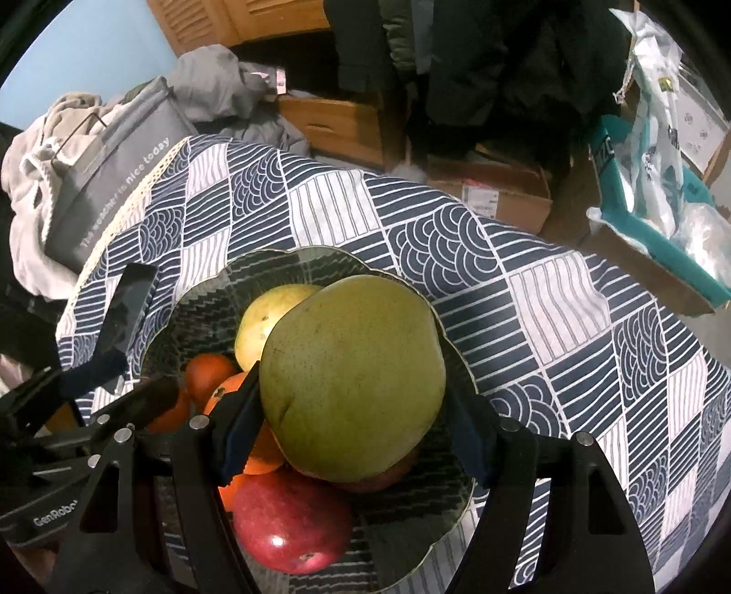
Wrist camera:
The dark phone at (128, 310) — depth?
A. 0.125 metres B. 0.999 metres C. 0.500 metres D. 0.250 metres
D. 0.250 metres
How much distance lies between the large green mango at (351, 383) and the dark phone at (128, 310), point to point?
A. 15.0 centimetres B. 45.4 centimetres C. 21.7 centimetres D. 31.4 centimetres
D. 31.4 centimetres
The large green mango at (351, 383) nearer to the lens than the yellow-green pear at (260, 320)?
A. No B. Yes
B. Yes
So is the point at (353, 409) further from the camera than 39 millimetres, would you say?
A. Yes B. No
A. Yes
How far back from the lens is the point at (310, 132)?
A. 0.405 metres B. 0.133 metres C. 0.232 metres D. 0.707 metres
D. 0.707 metres
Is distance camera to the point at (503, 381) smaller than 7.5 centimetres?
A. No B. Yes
A. No
